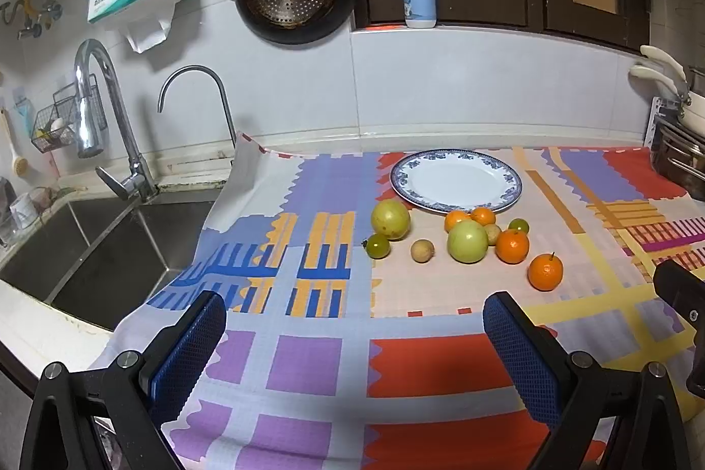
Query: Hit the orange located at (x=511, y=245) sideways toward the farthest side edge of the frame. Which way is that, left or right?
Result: left
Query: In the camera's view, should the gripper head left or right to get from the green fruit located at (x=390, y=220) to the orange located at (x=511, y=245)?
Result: right
